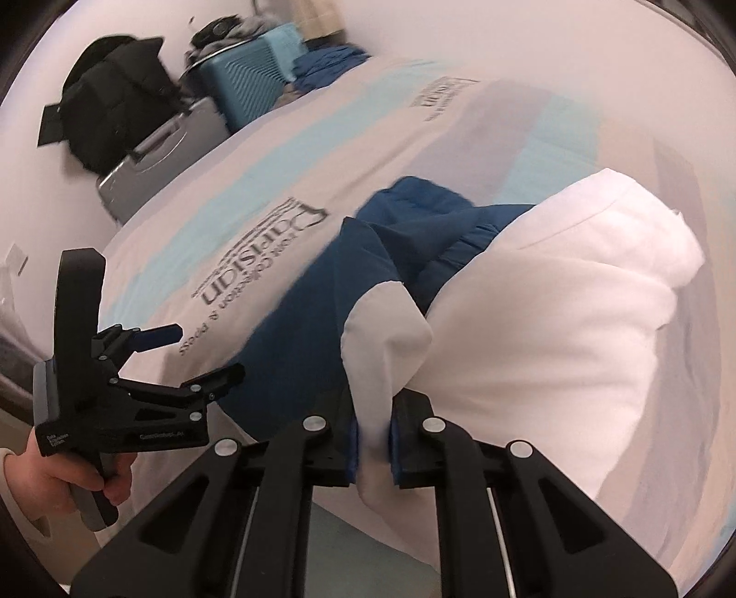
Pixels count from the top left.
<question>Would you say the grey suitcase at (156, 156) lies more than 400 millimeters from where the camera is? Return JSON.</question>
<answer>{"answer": true}</answer>
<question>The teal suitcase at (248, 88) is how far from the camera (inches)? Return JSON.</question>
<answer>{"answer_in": 24.5}</answer>
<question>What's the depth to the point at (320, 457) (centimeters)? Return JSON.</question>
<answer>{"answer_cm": 6.7}</answer>
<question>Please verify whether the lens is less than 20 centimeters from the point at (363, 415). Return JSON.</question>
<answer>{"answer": true}</answer>
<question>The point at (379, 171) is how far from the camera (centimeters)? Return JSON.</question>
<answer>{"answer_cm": 37.4}</answer>
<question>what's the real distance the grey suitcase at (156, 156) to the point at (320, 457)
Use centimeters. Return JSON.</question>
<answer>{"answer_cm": 86.4}</answer>
